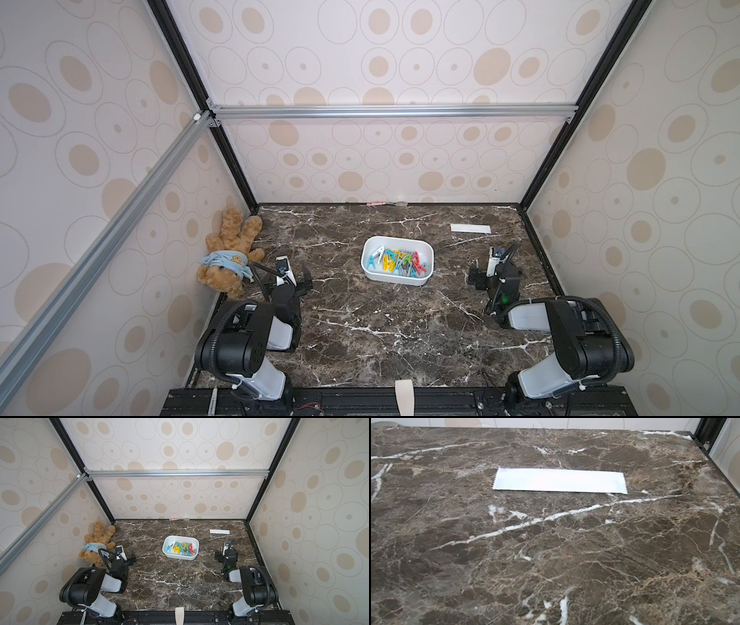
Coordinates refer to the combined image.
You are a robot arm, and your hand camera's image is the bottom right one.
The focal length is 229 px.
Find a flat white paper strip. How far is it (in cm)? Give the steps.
Location: (560, 479)
Endpoints: (494, 478), (625, 482)
Apparent size = sqrt((625 - 494)**2 + (482 - 478)**2) = 131 px
True size ~ 16.0 cm
Distance = focal length * true size / apparent size = 229 * 16.0 / 131 = 28.0 cm
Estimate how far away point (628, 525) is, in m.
0.245
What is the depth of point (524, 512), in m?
0.246
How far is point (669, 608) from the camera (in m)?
0.191
